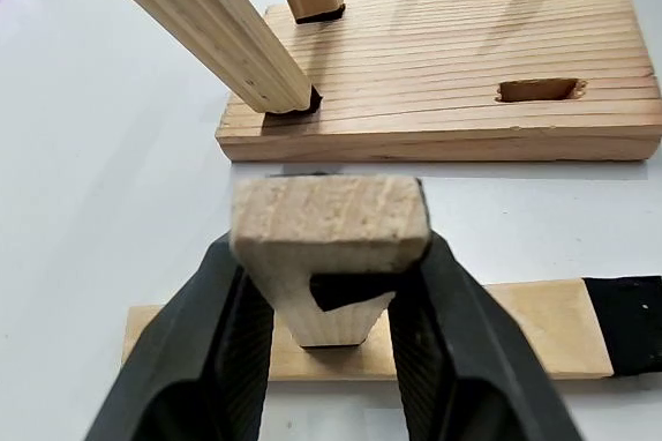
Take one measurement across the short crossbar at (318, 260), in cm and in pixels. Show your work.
Physical span ≈ 3.1 cm
Opposite edges: (239, 263), (420, 257)
Apparent span = √((420 − 239)² + (263 − 257)²) = 181 px
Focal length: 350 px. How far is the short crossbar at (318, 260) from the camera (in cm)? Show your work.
Depth = focal length × physical span / apparent span = 350 × 3.1 / 181 = 6.0 cm
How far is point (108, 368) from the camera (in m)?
0.187
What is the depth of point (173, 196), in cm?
23.3
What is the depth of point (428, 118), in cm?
18.7
